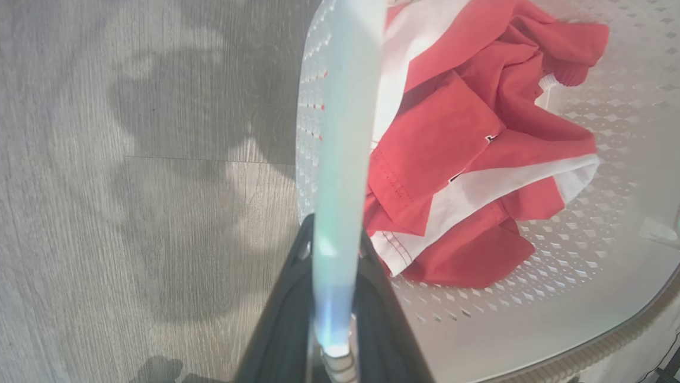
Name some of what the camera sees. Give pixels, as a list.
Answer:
- pale handle bar (348, 128)

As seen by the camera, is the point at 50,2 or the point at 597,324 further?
the point at 50,2

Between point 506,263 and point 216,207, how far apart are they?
284 mm

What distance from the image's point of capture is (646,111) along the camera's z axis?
0.20 meters

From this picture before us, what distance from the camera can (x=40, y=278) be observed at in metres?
0.28

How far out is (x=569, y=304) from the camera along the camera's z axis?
20.8cm

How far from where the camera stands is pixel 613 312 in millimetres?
197

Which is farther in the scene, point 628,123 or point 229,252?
point 229,252

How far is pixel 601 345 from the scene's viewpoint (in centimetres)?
17.6

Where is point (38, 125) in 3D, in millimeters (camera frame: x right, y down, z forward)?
(-265, -57, 242)

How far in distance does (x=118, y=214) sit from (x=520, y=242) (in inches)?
14.75

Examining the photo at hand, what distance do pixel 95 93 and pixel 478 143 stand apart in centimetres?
31.3

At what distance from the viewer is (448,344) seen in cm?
17.8

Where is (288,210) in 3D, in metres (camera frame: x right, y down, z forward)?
(-0.061, 0.022, 0.345)

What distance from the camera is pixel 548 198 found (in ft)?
0.64

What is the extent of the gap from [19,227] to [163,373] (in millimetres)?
240

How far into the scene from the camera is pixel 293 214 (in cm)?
34.9

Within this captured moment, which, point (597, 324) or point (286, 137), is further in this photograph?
point (286, 137)
